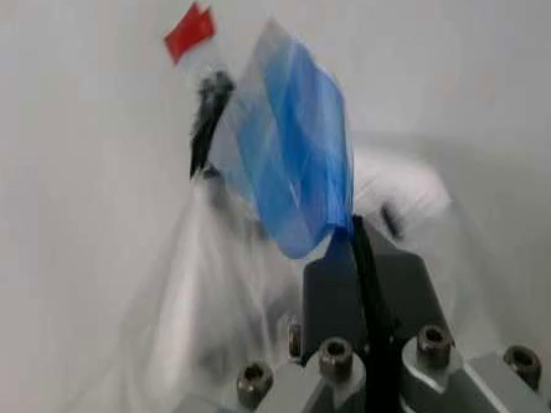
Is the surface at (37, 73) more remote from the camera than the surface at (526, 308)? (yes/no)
yes
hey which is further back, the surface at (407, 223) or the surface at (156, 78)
The surface at (156, 78) is the more distant one.
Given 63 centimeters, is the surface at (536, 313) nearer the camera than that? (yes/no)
yes
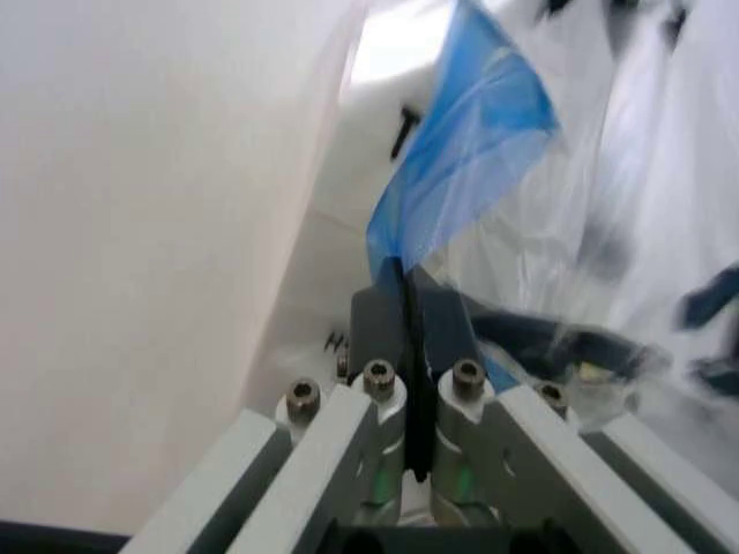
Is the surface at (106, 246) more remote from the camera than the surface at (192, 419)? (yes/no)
no
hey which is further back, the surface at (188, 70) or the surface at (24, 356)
The surface at (24, 356) is the more distant one.
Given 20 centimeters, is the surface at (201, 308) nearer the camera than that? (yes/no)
no
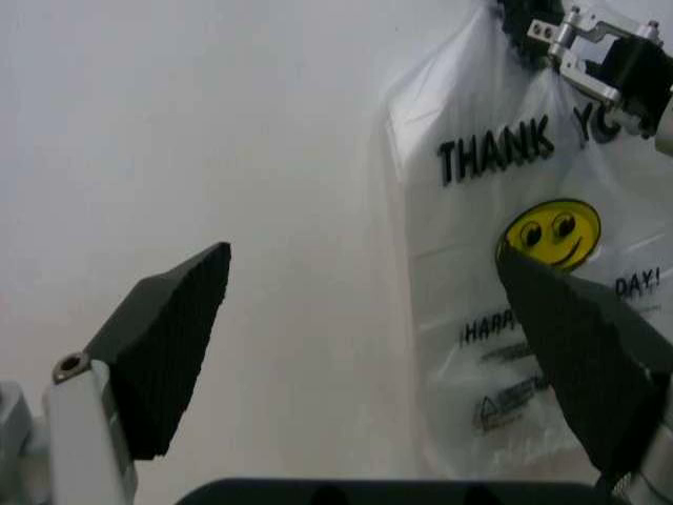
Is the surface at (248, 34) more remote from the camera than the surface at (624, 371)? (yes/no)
yes
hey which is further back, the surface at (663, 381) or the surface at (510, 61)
The surface at (510, 61) is the more distant one.
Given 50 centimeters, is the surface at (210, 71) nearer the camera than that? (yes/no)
yes
